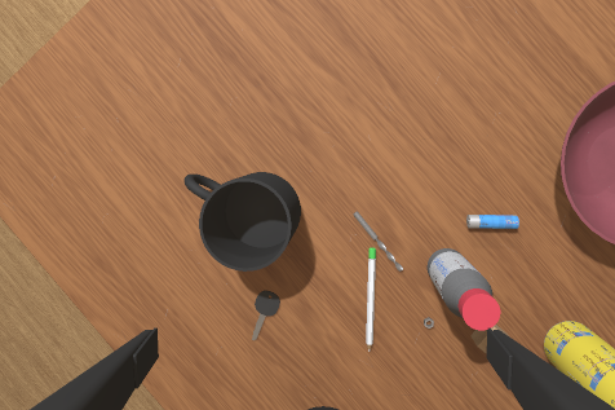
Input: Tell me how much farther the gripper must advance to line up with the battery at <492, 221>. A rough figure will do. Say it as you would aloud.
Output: thirty-one centimetres
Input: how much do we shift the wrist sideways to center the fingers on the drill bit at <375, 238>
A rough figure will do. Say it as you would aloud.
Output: six centimetres to the right
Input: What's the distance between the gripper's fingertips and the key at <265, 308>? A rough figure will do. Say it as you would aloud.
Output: thirty-seven centimetres
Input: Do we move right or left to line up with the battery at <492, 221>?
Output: right
